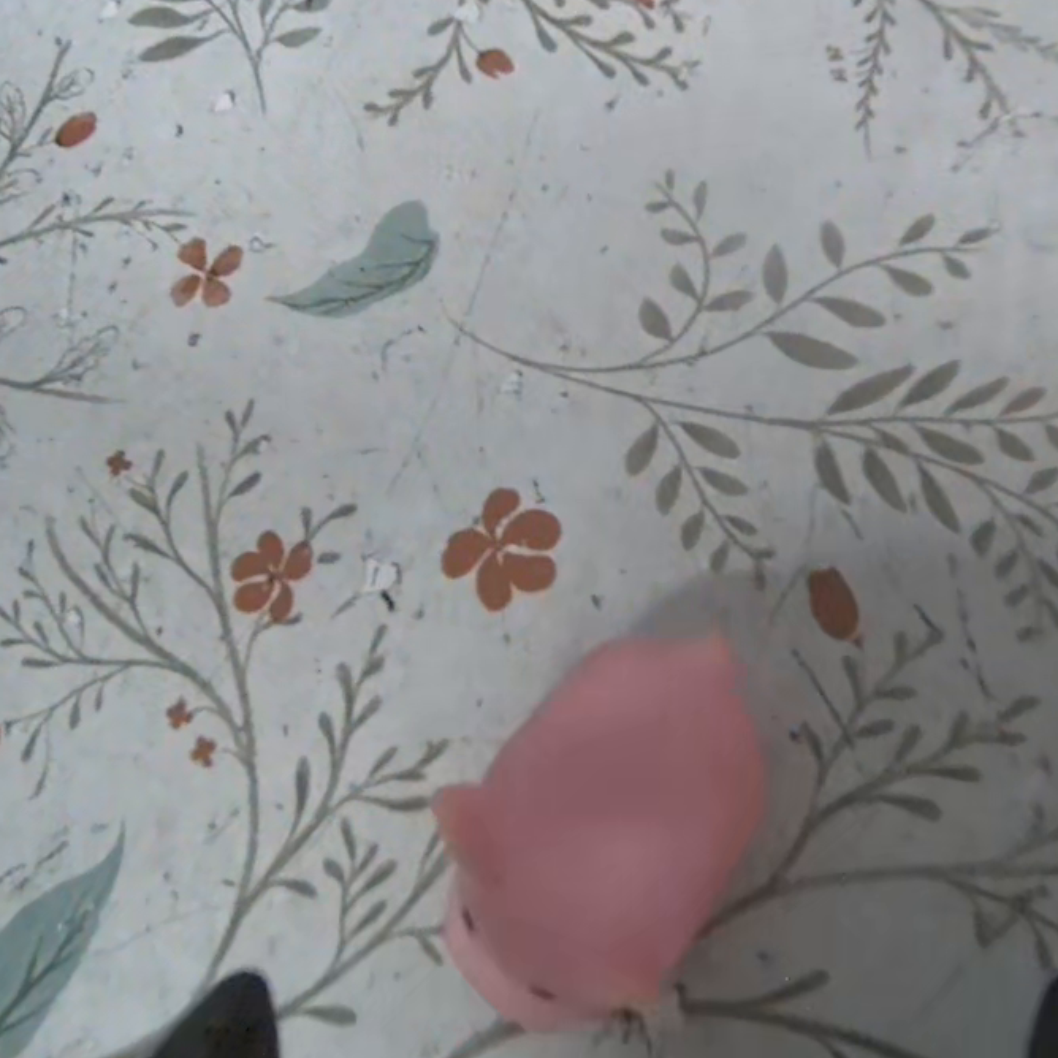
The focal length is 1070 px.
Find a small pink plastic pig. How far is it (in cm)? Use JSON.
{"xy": [599, 840], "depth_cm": 12.1}
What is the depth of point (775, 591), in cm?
15.0
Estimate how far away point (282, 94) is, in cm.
18.4
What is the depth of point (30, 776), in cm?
15.8
